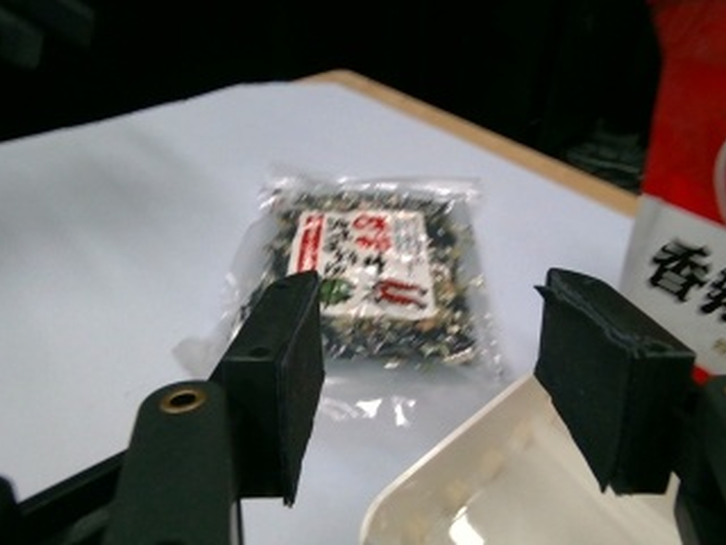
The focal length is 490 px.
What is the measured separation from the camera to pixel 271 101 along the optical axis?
616 mm

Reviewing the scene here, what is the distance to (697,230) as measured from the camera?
0.695ft

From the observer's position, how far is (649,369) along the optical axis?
0.225 ft

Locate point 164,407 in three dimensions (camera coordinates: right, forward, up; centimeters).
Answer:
(-2.6, 6.7, -1.8)

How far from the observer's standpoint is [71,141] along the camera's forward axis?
525 millimetres

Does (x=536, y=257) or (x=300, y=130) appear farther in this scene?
(x=300, y=130)

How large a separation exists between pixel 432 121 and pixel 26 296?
1.482ft

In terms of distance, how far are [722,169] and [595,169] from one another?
1845 millimetres

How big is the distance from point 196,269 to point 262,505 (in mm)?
190

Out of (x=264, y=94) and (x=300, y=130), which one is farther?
(x=264, y=94)

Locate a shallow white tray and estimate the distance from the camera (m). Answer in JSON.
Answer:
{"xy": [454, 496], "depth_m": 0.225}

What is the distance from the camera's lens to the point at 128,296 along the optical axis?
35.2 cm

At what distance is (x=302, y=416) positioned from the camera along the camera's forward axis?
0.083 m

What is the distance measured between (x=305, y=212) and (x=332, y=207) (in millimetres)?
23

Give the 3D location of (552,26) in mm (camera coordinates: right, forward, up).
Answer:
(562, 1424, 729)

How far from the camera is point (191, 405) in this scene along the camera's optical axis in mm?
67

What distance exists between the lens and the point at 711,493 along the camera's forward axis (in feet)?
0.208

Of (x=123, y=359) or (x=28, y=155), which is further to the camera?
(x=28, y=155)
